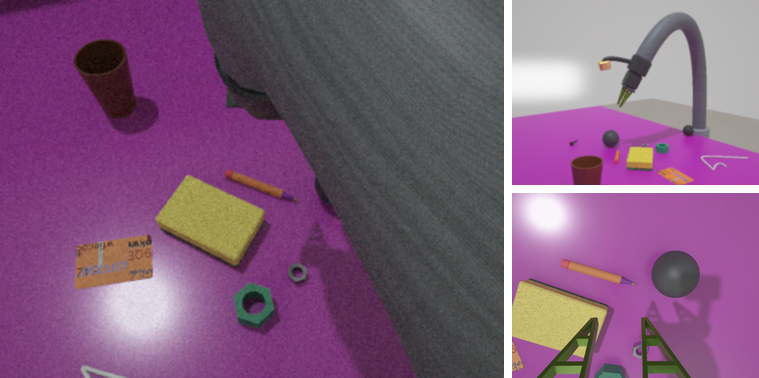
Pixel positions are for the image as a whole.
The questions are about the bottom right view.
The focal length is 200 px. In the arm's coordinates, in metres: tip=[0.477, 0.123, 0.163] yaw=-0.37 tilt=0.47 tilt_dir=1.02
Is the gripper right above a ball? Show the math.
Ball: pixel (675, 274)
Going straight down, the gripper lands at: (619, 281)
Gap right in the picture ≈ 0.060 m
Gap up in the picture ≈ 0.014 m
Picture right, in the arm's axes = (cos(yaw), sin(yaw)) = (cos(-0.37), sin(-0.37)) = (0.932, -0.362)
Picture up, in the arm's axes = (-sin(yaw), cos(yaw)) = (0.362, 0.932)
Move = gap right × picture right + gap up × picture up = 0.060 × (0.932, -0.362) + 0.014 × (0.362, 0.932) = (0.061, -0.009) m
New position = tip + move = (0.477, 0.123) + (0.061, -0.009) = (0.538, 0.114) m
Distance to move = √(0.061² + (-0.009)²) = 0.062 m
Lined up (within 0.02 m)? 0.062 ≥ 0.02, so no
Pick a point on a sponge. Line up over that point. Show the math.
Sponge: pixel (552, 315)
Going straight down, the gripper lands at: (619, 281)
Gap right in the picture ≈ -0.080 m
Gap up in the picture ≈ -0.037 m
Picture right, in the arm's axes = (cos(yaw), sin(yaw)) = (cos(-0.37), sin(-0.37)) = (0.932, -0.362)
Picture up, in the arm's axes = (-sin(yaw), cos(yaw)) = (0.362, 0.932)
Move = gap right × picture right + gap up × picture up = -0.080 × (0.932, -0.362) + (-0.037) × (0.362, 0.932) = (-0.088, -0.006) m
New position = tip + move = (0.477, 0.123) + (-0.088, -0.006) = (0.389, 0.117) m
Distance to move = √((-0.088)² + (-0.006)²) = 0.088 m
Lined up already (within 0.02 m)? 0.088 ≥ 0.02, so no
